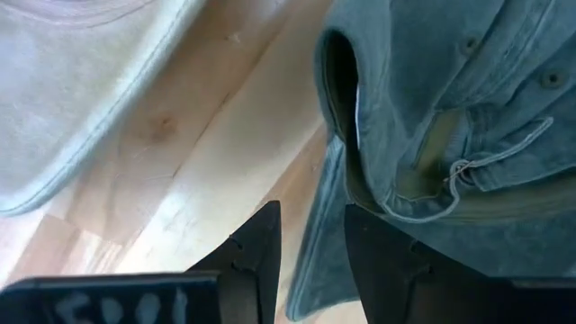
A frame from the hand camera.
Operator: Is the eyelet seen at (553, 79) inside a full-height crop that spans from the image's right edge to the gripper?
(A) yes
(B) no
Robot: A
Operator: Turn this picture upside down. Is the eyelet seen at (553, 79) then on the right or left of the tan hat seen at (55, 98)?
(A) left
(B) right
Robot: A
